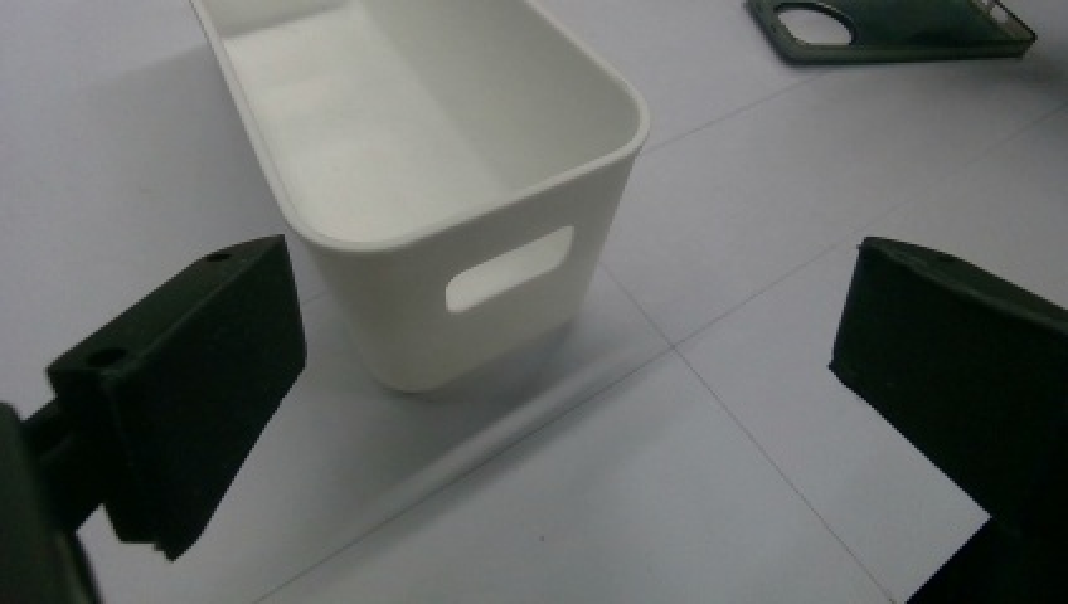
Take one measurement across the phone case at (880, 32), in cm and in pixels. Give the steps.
True size ~ 17.9 cm
Edges: (761, 32), (1031, 32)
Size in the image = 1031 - 761 = 270 px
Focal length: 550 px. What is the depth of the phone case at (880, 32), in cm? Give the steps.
Distance from the camera = focal length * true size / size in the image = 550 * 17.9 / 270 = 36.5 cm
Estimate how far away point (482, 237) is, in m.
0.132
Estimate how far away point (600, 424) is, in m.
0.197
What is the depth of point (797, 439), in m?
0.198
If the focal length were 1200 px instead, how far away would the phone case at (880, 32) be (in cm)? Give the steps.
Distance from the camera = focal length * true size / size in the image = 1200 * 17.9 / 270 = 79.6 cm
